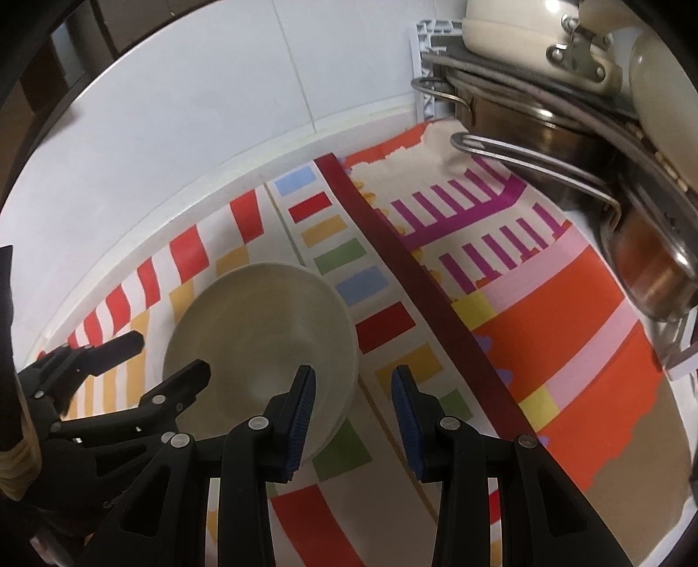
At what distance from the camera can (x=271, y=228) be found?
0.239 meters

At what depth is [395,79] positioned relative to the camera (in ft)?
0.739

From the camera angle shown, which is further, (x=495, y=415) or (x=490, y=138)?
(x=490, y=138)

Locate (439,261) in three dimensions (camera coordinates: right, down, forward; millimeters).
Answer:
(64, -28, 191)

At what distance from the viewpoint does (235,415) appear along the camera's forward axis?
0.148 meters

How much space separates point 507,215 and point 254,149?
256 mm

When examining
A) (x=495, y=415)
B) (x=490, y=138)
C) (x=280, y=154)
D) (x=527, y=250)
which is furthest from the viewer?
(x=280, y=154)

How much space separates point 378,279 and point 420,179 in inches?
4.96

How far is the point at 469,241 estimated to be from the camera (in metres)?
0.195

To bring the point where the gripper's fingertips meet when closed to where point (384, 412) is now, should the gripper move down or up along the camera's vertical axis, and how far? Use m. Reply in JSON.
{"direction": "down", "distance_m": 0.029}

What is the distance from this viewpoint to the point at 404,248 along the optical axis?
201 mm

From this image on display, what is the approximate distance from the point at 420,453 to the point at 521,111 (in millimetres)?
232

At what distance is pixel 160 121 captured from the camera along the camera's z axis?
160mm

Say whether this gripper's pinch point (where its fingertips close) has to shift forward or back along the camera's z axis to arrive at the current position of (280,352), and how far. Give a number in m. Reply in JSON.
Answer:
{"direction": "forward", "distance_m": 0.038}

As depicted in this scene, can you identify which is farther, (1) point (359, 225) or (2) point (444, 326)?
(1) point (359, 225)

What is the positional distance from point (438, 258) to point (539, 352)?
0.101m

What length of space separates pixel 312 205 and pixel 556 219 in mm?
224

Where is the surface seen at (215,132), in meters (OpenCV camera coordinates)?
(-0.135, -0.164, 0.201)

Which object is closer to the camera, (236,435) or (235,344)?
(236,435)

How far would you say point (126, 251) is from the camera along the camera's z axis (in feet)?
0.750

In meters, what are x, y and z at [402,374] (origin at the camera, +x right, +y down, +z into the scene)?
(0.020, 0.030, 0.106)

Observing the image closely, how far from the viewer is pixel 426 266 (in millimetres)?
191

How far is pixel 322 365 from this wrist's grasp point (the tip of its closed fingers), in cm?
3.2

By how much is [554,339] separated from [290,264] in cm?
17.9

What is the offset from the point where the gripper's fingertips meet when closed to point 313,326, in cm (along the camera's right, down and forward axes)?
(-2.5, -2.1, 2.9)

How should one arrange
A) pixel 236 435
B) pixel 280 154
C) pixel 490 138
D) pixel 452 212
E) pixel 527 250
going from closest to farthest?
pixel 236 435 → pixel 490 138 → pixel 527 250 → pixel 452 212 → pixel 280 154

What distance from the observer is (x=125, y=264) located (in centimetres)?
23.1
